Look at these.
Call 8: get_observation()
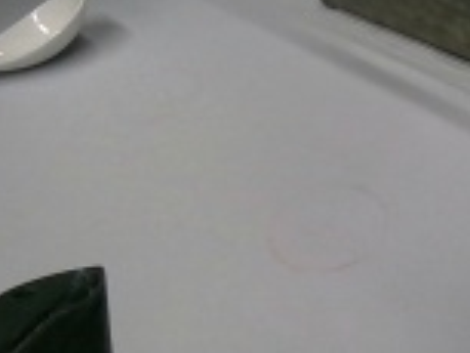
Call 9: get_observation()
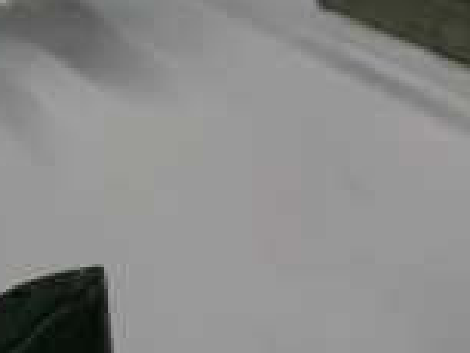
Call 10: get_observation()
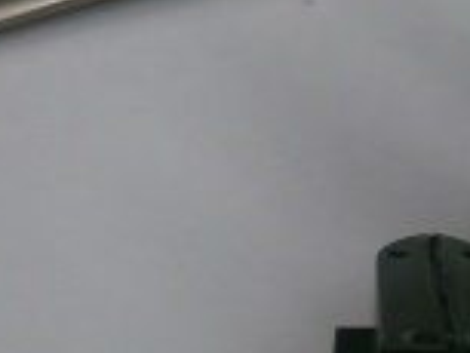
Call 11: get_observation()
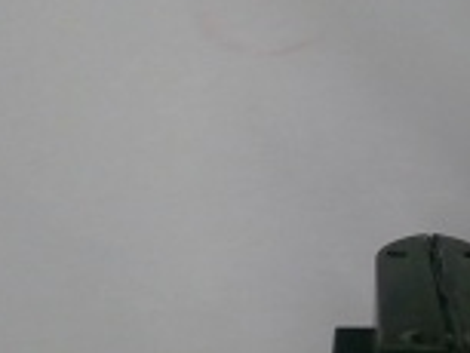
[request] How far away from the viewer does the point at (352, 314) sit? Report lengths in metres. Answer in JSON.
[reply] {"estimate_m": 0.131}
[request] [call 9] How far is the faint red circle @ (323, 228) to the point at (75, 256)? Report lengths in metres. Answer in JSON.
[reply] {"estimate_m": 0.085}
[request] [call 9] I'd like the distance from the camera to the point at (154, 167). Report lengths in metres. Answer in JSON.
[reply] {"estimate_m": 0.264}
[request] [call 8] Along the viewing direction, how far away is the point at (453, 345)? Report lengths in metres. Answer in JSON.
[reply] {"estimate_m": 0.167}
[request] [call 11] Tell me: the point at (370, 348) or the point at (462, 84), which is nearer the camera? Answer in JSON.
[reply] {"estimate": "point at (370, 348)"}
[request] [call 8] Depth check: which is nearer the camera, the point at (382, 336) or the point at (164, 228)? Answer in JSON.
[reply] {"estimate": "point at (382, 336)"}
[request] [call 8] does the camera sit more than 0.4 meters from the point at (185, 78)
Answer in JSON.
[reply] {"estimate": false}
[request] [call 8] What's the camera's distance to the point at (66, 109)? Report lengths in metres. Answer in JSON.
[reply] {"estimate_m": 0.315}
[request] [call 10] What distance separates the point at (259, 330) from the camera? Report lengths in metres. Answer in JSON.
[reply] {"estimate_m": 0.112}
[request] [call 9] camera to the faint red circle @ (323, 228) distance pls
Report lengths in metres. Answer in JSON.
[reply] {"estimate_m": 0.214}
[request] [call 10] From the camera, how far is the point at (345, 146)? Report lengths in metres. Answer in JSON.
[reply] {"estimate_m": 0.120}
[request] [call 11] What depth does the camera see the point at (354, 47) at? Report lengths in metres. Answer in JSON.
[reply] {"estimate_m": 0.151}
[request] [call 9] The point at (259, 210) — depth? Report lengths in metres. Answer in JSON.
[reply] {"estimate_m": 0.230}
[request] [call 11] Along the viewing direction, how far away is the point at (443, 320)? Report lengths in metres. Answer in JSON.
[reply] {"estimate_m": 0.075}
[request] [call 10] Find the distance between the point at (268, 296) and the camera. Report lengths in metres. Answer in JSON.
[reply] {"estimate_m": 0.114}
